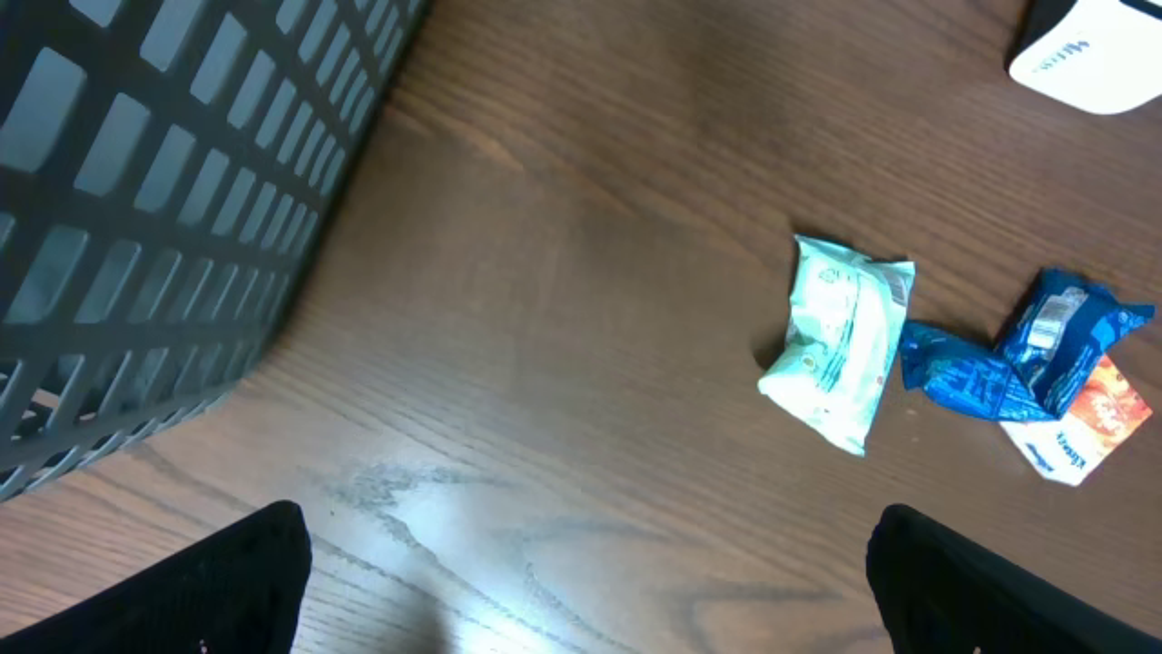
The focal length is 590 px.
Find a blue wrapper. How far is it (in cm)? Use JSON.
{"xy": [1075, 320], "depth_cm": 35.6}
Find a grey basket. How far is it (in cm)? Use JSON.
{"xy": [187, 106], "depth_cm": 17.6}
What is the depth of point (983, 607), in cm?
6.8
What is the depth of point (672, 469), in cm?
37.2
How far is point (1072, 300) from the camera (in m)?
0.362
